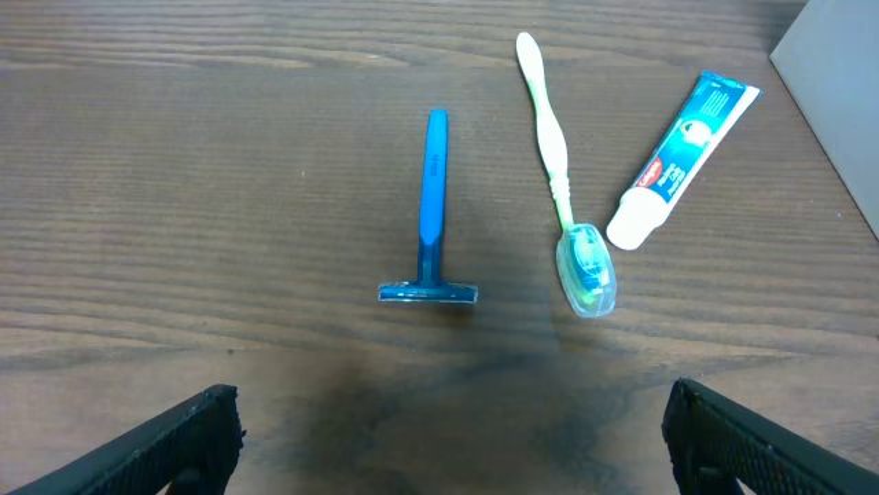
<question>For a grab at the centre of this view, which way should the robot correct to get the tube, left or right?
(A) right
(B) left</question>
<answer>(A)</answer>
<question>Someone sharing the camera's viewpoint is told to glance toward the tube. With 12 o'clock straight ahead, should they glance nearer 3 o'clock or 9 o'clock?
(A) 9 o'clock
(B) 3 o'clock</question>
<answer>(B)</answer>
